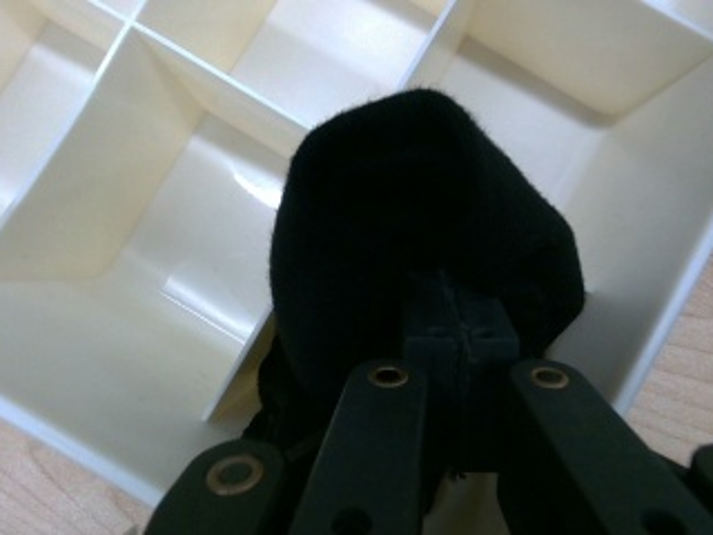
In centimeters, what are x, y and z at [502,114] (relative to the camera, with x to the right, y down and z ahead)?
(4.6, -4.8, 14.8)

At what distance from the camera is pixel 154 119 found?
13.0cm

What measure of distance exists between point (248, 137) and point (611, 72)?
106 mm

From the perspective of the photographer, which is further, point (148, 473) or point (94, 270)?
point (94, 270)

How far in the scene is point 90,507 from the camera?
0.494 feet

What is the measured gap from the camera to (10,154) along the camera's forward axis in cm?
15.5

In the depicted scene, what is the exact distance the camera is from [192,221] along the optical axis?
151 mm

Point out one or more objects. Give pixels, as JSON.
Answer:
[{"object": "black cloth", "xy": [415, 212]}]

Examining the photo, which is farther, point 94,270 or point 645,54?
point 94,270

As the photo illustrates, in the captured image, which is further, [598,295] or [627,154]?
[627,154]

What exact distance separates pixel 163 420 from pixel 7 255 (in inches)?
2.06

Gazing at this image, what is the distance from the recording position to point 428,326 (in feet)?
0.250

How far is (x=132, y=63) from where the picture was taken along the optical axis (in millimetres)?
111

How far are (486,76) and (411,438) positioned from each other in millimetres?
126

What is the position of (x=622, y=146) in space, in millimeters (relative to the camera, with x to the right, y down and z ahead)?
(77, -35, 134)

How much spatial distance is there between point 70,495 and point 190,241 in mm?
84

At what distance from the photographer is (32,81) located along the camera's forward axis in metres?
0.156

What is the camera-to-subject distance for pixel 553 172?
0.146 metres
